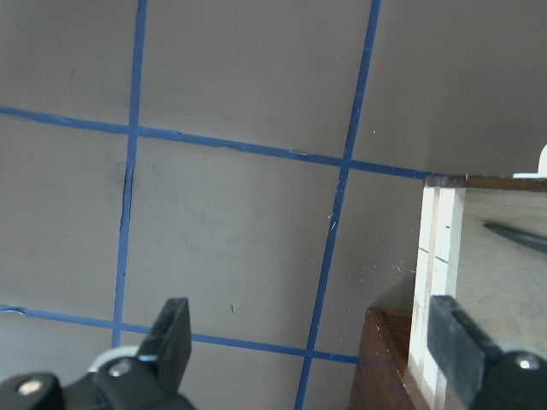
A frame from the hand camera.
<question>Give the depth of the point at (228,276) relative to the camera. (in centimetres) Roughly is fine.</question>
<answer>46</answer>
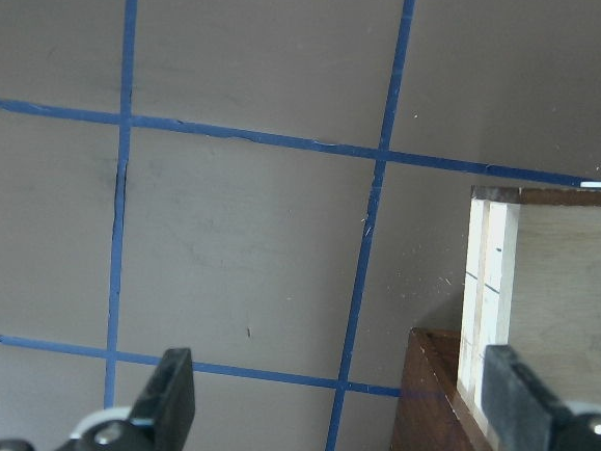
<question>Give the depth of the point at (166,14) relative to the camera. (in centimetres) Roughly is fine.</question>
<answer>43</answer>
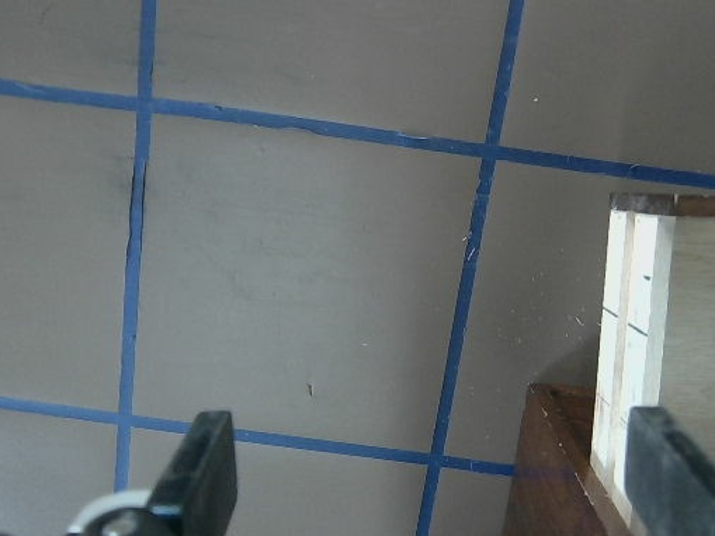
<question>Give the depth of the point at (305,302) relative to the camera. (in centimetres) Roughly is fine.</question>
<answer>47</answer>
